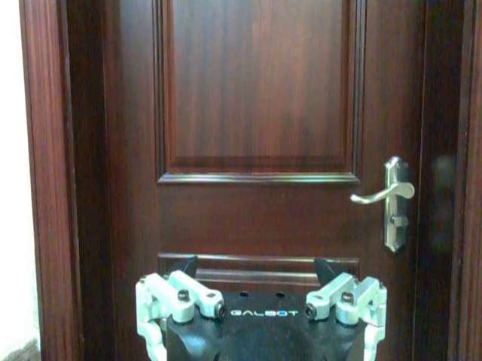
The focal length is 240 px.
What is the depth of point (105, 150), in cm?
54.5
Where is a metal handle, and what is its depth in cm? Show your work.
Location: (404, 189)
Endpoints: (350, 197), (413, 189)
Span in pixels = √((413 - 350)² + (197 - 189)²) = 64 px
Actual span ≈ 11.6 cm
Depth = focal length · actual span / span in pixels = 240 · 11.6 / 64 = 43.5 cm
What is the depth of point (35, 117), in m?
0.447
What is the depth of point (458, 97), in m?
0.404
